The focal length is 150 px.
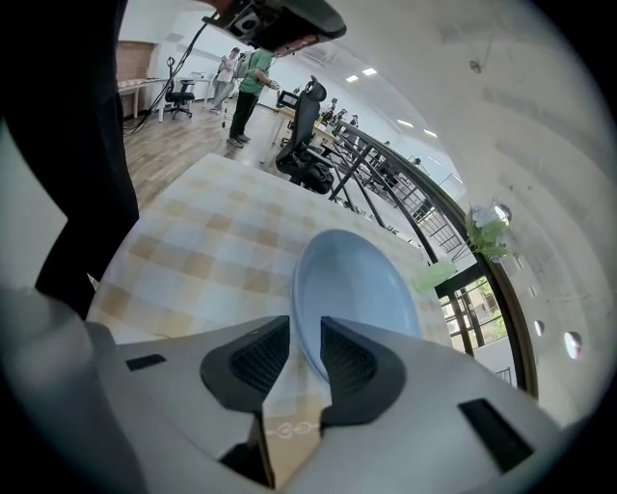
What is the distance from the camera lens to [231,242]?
182 millimetres

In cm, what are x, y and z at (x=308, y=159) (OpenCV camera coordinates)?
(1.2, -66.7, 103.9)

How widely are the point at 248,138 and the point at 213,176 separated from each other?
2602 mm

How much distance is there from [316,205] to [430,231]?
570.7 centimetres

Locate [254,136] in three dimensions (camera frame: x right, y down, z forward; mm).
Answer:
(-1016, -2110, 2347)

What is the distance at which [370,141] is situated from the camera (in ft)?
4.028

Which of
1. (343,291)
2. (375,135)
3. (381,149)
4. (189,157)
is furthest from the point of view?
(375,135)

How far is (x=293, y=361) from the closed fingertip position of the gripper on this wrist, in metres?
0.079

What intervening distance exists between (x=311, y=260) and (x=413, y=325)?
0.718 ft

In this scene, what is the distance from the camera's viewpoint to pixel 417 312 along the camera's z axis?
0.300m

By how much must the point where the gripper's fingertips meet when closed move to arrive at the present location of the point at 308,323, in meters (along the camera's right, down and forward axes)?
(0.009, 0.042, 0.056)

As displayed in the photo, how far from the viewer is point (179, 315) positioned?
107mm

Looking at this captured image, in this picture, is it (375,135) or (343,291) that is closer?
(343,291)

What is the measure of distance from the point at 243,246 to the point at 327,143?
1997 mm

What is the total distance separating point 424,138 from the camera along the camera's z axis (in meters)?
3.001

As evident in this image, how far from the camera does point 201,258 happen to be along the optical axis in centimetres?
15.0

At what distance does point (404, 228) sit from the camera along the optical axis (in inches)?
128.02

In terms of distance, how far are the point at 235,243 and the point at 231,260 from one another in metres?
0.027

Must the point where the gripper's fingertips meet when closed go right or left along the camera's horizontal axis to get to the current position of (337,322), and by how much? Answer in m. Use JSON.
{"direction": "right", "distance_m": 0.028}

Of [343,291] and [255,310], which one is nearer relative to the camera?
[255,310]

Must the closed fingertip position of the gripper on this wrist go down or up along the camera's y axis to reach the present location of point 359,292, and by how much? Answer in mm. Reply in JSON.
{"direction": "down", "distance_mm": 28}

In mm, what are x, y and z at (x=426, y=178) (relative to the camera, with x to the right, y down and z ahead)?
(668, -371, 638)

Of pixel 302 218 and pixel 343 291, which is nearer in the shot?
pixel 343 291

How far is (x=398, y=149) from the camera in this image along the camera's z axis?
145.92 inches

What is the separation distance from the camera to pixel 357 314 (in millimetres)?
207

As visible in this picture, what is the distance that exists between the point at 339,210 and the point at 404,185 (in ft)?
13.801

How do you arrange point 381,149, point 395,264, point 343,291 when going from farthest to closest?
point 381,149
point 395,264
point 343,291
